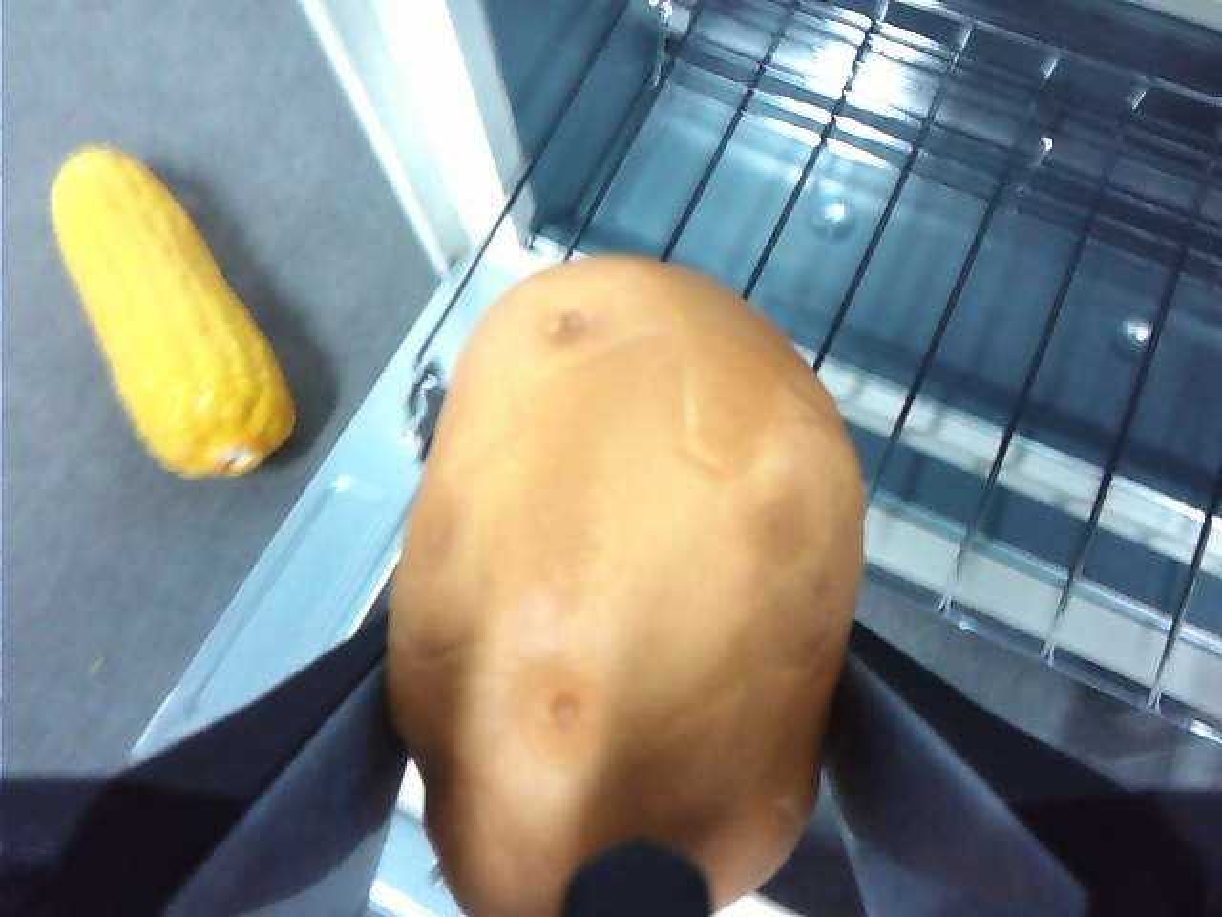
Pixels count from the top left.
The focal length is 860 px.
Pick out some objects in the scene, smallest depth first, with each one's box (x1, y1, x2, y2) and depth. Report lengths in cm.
1. black wire rack: [451, 0, 1222, 737]; 25.5 cm
2. yellow corn cob: [52, 147, 296, 478]; 26.6 cm
3. toaster oven: [136, 0, 1222, 781]; 27.0 cm

